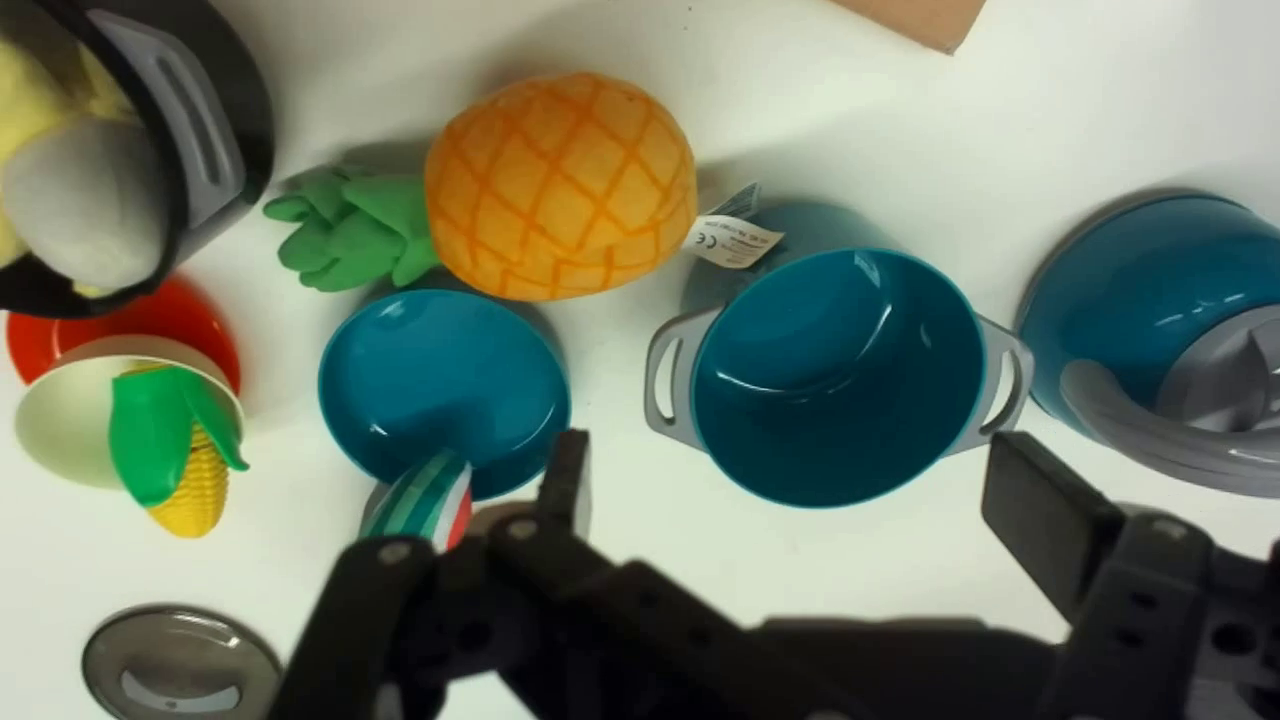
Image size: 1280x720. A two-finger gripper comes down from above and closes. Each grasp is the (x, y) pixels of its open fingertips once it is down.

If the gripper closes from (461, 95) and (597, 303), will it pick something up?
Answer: Yes

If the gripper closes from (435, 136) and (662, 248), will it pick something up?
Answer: No

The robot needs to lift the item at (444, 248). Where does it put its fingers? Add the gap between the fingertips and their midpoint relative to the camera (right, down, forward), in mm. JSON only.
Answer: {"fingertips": [[537, 62], [567, 308]], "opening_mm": 90, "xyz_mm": [-33, -61, 267]}

